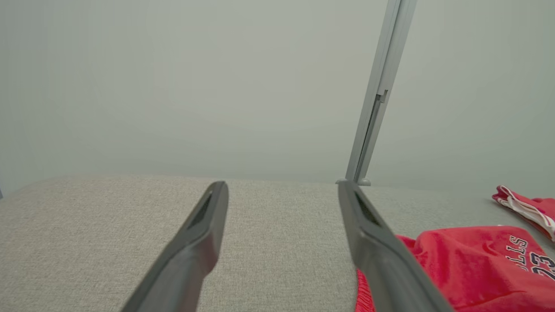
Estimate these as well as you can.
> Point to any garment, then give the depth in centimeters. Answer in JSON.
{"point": [498, 293], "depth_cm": 21}
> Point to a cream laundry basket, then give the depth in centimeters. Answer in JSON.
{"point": null, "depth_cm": null}
